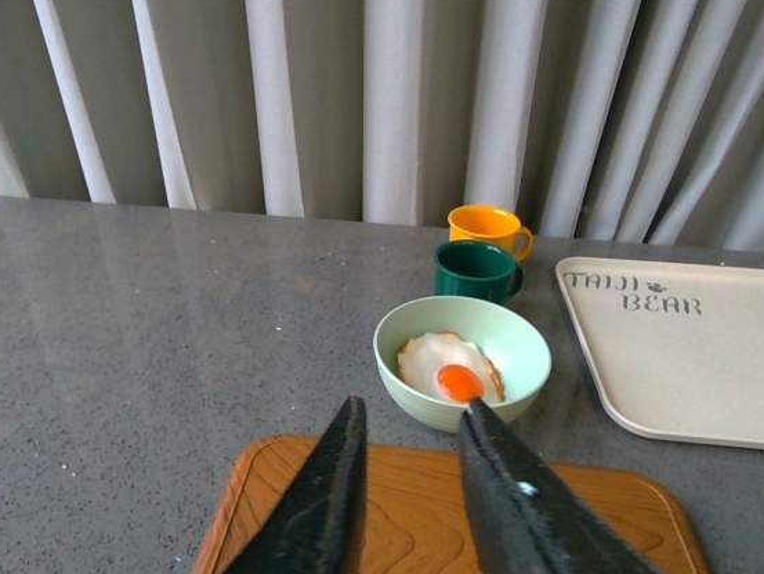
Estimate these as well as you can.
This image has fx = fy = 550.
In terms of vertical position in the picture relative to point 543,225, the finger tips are further down.
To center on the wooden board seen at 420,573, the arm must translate right.
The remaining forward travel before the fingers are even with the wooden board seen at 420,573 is 0.11 m.
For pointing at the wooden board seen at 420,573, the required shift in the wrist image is down.
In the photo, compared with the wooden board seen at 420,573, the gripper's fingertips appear higher.
